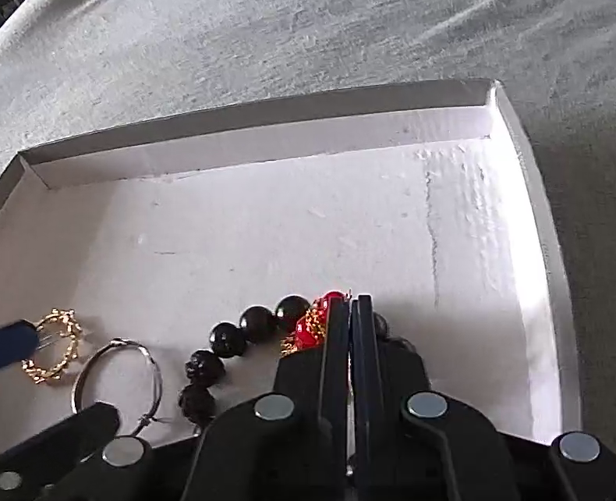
Prompt: Can you tell how far the spot at (x=417, y=291) is from the camera?
A) 18.1 centimetres
B) 11.9 centimetres
Response: A

Prompt: camera to the spot at (x=369, y=224) distance pls
A) 20.5 centimetres
B) 2.7 centimetres
C) 5.3 centimetres
D) 10.5 centimetres
Response: A

Prompt: In this picture, how far from the camera is the spot at (x=164, y=140)?
A) 39.8 centimetres
B) 24.5 centimetres
Response: B

Prompt: Estimate the camera's range to the spot at (x=171, y=318).
A) 11.0 centimetres
B) 5.9 centimetres
C) 20.6 centimetres
Response: C

